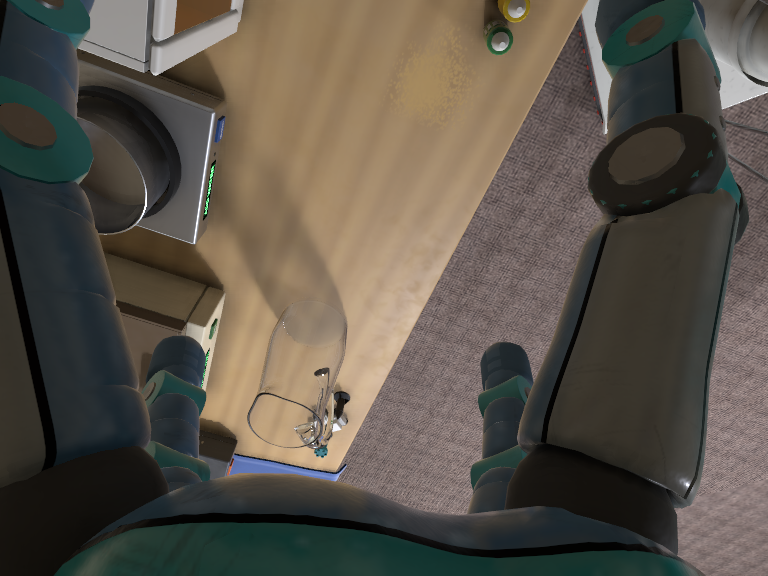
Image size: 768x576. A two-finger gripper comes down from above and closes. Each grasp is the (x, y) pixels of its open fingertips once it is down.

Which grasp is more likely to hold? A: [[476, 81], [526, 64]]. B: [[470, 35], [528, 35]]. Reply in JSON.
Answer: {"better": "B", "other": "misses"}

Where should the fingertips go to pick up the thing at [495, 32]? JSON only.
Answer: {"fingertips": [[478, 53], [518, 23]]}

